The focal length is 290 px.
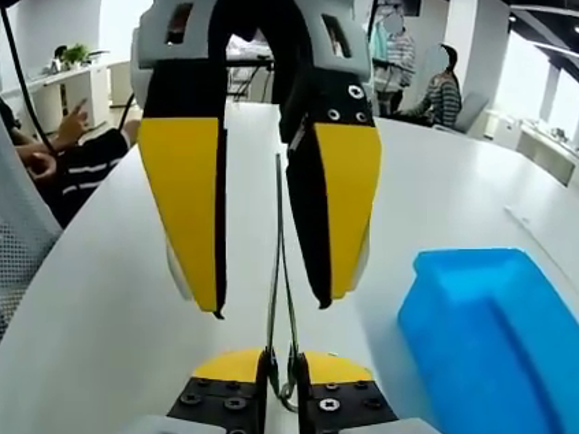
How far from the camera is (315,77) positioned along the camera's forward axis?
0.264 ft

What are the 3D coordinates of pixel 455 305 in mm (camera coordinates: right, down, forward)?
(86, 46, 128)

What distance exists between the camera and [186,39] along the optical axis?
0.072 metres

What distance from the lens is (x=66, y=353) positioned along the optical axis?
0.396 ft

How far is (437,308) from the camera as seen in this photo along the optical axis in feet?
0.457

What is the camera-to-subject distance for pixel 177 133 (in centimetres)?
6.6

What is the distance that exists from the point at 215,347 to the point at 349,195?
0.414ft

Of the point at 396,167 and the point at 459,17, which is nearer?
the point at 396,167

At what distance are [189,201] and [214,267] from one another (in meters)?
0.016

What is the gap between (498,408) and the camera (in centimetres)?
11.7

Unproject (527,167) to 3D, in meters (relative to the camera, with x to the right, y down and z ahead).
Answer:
(0.745, -0.157, 0.669)

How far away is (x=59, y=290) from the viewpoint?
157mm

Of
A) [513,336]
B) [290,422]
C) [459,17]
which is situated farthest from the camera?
[459,17]

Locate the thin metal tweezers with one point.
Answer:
[281, 241]

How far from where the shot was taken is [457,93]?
68.27 inches

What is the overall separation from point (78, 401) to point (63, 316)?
65mm

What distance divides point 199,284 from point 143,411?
108 millimetres

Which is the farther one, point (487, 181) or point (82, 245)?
point (487, 181)
